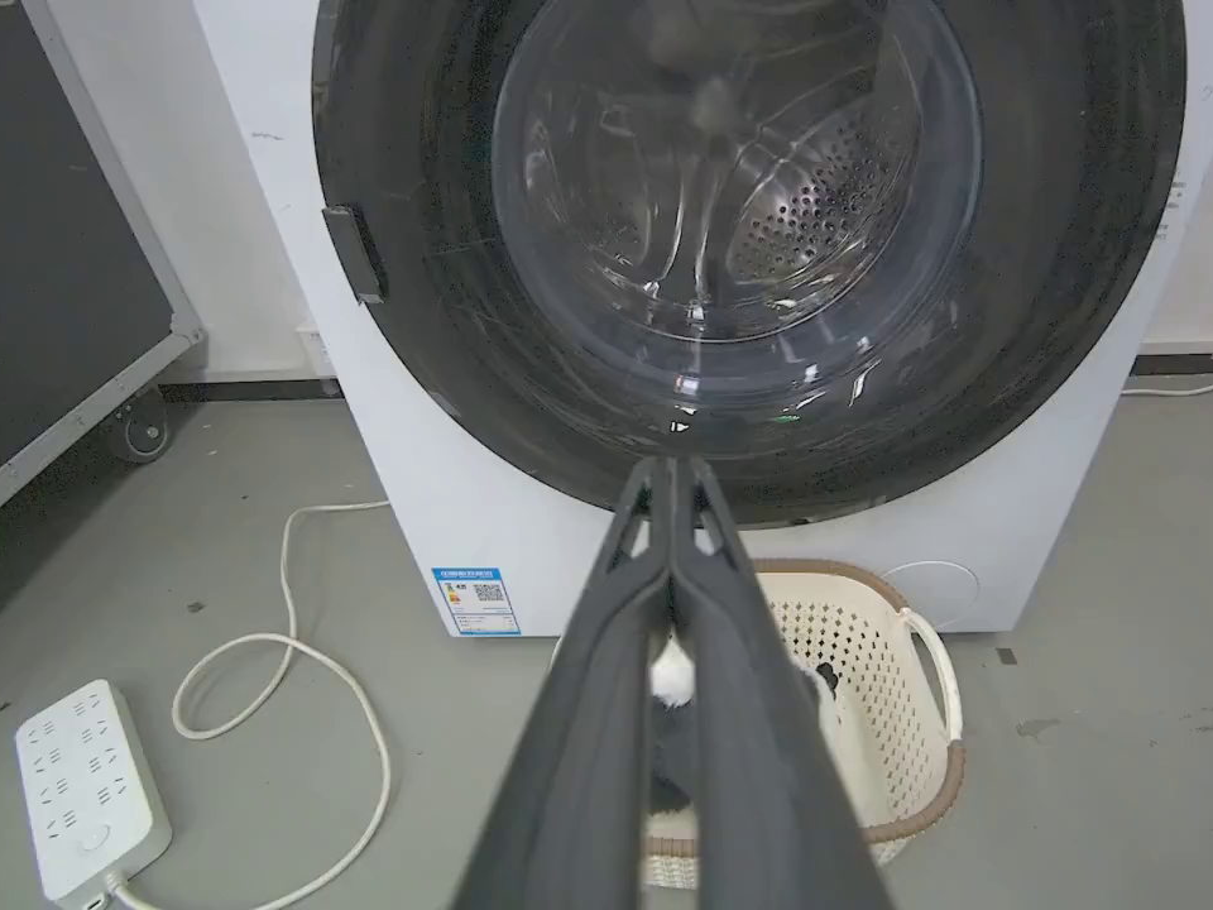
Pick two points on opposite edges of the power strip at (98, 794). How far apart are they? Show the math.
True span ≈ 11.3 cm
Edges: (29, 820), (150, 776)
Apparent span = sqrt((150 - 29)^2 + (820 - 776)^2) = 129 px
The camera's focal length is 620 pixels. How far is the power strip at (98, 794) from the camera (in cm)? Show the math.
Distance from the camera = focal length * true span / apparent span = 620 * 11.3 / 129 = 54.3 cm
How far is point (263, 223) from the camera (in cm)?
95.1
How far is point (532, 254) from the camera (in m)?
0.43
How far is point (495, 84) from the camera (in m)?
0.36
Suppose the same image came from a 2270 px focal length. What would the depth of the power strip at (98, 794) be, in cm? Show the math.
Distance from the camera = focal length * true span / apparent span = 2270 * 11.3 / 129 = 198.8 cm
